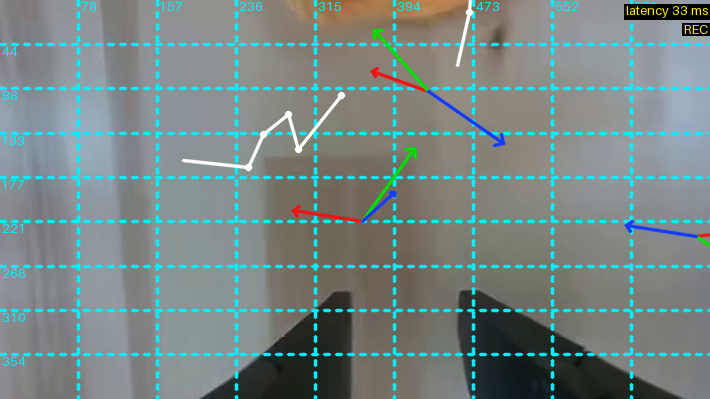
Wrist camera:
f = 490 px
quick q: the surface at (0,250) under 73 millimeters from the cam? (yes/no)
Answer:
no
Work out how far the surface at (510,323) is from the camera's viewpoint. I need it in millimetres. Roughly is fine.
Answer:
about 85 millimeters
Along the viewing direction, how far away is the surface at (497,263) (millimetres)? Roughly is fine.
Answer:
about 118 millimeters
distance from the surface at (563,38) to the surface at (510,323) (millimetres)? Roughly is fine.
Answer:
about 66 millimeters
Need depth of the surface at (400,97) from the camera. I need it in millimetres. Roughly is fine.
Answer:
about 121 millimeters
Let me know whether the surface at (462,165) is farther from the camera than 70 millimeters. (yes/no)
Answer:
yes
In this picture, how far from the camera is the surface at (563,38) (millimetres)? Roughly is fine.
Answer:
about 111 millimeters
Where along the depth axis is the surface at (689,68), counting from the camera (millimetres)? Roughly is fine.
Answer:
about 105 millimeters
